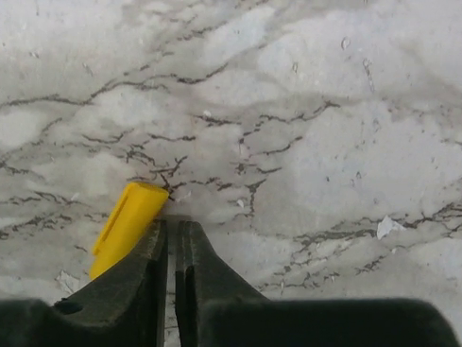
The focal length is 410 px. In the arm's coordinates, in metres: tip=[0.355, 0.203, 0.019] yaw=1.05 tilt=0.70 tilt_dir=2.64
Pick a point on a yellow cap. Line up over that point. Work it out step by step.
Yellow cap: at (142, 199)
Going straight down, the gripper lands at: (175, 225)
Offset right in the image ≈ -0.011 m
Offset up in the image ≈ 0.012 m
Image right, in the arm's axes = (cos(yaw), sin(yaw)) = (cos(1.05), sin(1.05)) = (0.498, 0.867)
Image up, in the arm's axes = (-sin(yaw), cos(yaw)) = (-0.867, 0.498)
Move = offset right × image right + offset up × image up = -0.011 × (0.498, 0.867) + 0.012 × (-0.867, 0.498) = (-0.016, -0.004) m
New position = tip + move = (0.355, 0.203) + (-0.016, -0.004) = (0.339, 0.199) m
Length of the move = √((-0.016)² + (-0.004)²) = 0.016 m
Lined up already (within 0.02 m)? 0.016 < 0.02, so yes
